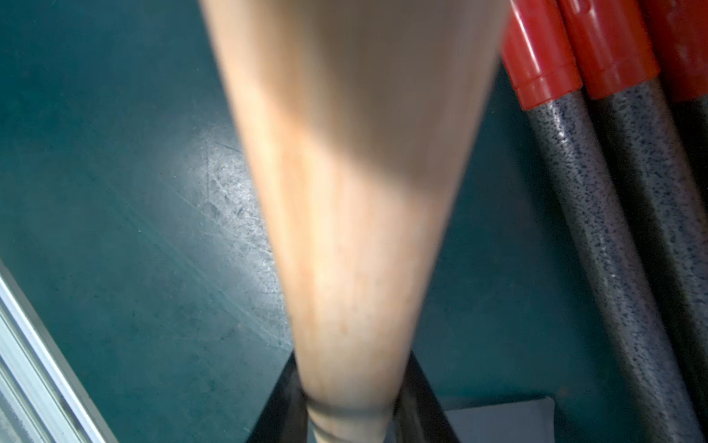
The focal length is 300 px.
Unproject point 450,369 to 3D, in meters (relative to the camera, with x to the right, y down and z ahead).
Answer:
(0.057, 0.082, 0.189)

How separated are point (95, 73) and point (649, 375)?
13.52 inches

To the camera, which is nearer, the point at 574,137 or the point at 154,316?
the point at 574,137

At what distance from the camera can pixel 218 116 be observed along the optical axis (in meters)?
0.18

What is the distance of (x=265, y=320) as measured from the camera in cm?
19.8

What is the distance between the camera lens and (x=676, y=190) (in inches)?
5.34

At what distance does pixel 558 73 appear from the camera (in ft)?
0.43

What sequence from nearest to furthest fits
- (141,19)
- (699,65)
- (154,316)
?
1. (699,65)
2. (141,19)
3. (154,316)

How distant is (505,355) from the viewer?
183 millimetres

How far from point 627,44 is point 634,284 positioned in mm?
99

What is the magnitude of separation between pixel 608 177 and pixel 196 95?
222mm

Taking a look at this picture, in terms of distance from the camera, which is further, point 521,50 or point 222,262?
point 222,262

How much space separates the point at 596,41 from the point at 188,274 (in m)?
0.25

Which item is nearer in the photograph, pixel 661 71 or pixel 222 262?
pixel 661 71

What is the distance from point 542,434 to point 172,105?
0.29 m

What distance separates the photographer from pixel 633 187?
144 millimetres

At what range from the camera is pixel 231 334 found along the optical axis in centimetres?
20.3

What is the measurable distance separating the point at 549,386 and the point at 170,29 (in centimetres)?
29.8

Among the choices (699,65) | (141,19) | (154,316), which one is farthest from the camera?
(154,316)

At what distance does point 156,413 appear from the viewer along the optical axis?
8.75 inches

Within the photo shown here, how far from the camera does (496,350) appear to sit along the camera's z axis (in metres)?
0.18

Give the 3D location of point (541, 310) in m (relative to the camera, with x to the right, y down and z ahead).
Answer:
(0.105, 0.046, 0.176)

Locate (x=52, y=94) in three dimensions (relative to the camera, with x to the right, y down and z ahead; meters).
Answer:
(-0.202, -0.079, 0.188)
